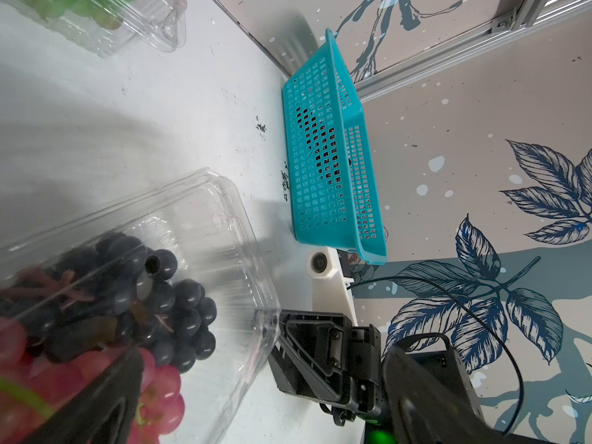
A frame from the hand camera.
For the fingertips to be even with the turquoise basket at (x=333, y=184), the arm must advance 27.7cm.
From the fingertips, the distance to the container at (x=103, y=25) comes to 20.0cm.
Measured against the claw, the turquoise basket lies right.
